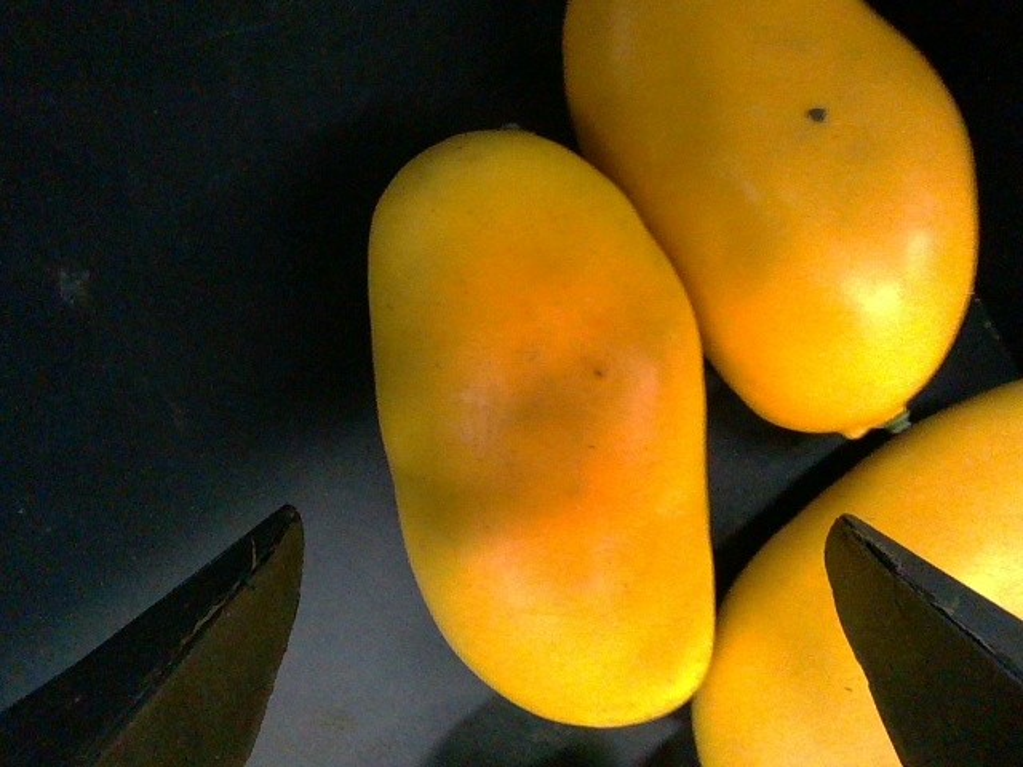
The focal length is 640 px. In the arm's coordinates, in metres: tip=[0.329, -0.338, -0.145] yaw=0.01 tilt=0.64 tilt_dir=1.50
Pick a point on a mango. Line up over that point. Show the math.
Mango: pixel (544, 433)
Where the gripper would land: (560, 532)
Gap right in the picture ≈ -0.003 m
Gap up in the picture ≈ 0.016 m
Picture right, in the arm's axes = (cos(yaw), sin(yaw)) = (cos(0.01), sin(0.01)) = (1.000, 0.010)
Picture up, in the arm's axes = (-sin(yaw), cos(yaw)) = (-0.010, 1.000)
Move = gap right · picture right + gap up · picture up = -0.003 · (1.000, 0.010) + 0.016 · (-0.010, 1.000) = (-0.003, 0.016) m
New position = tip + move = (0.329, -0.338) + (-0.003, 0.016) = (0.326, -0.322) m
Distance to move = √((-0.003)² + 0.016²) = 0.016 m
Lined up before the move (within 0.02 m)? 0.016 < 0.02, so yes
